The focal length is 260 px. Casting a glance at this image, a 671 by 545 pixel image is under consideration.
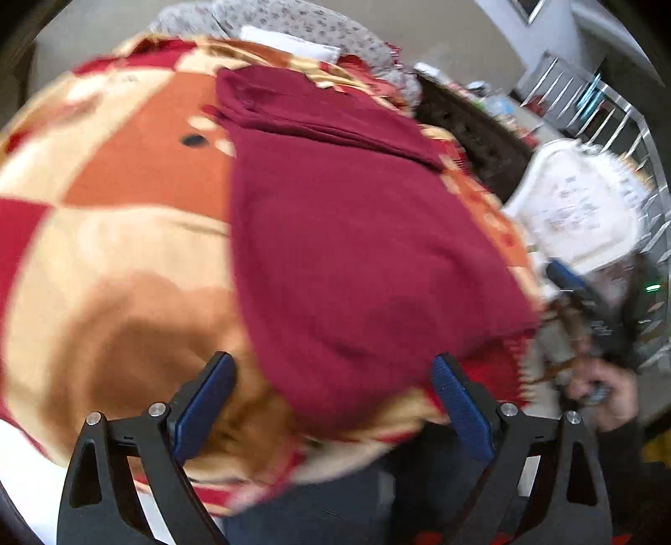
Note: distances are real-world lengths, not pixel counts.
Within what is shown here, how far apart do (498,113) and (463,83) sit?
52.6 centimetres

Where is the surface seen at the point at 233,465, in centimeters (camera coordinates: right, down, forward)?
(-4.3, 7.9, 8.4)

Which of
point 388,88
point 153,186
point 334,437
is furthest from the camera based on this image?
point 388,88

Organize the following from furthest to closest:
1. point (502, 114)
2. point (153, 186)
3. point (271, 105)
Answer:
point (502, 114)
point (271, 105)
point (153, 186)

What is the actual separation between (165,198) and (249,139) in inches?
4.64

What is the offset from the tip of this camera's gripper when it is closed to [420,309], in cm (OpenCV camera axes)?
(5.8, -1.7, 3.3)

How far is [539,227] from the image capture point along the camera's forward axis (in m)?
0.667

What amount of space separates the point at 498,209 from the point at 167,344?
0.725 meters

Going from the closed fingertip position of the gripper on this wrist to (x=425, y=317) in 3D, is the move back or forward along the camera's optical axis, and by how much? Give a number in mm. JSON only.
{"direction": "forward", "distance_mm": 31}

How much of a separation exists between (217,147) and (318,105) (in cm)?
20.4

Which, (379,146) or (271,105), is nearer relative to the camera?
(271,105)

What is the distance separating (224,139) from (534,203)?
0.949 meters

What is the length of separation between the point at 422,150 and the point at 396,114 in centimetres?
10.7

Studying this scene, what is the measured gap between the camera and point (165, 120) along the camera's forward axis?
0.191 metres

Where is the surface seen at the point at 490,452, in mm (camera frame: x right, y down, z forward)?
(45, 49, 52)

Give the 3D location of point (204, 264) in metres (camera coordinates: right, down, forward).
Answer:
(-0.072, -0.010, 0.131)

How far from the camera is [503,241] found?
17.50 inches

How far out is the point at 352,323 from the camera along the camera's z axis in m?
0.142

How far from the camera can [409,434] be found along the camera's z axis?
0.427 feet

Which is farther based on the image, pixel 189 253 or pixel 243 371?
pixel 189 253

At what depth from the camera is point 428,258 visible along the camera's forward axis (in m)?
0.198

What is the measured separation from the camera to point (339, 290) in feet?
0.507

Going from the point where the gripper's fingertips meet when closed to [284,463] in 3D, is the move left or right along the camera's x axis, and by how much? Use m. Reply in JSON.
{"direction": "left", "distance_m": 0.023}

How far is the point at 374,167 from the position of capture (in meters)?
0.292

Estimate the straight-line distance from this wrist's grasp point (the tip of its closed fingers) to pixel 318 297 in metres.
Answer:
0.031

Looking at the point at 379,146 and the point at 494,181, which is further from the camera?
the point at 494,181

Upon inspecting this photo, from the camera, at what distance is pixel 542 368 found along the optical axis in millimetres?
1229
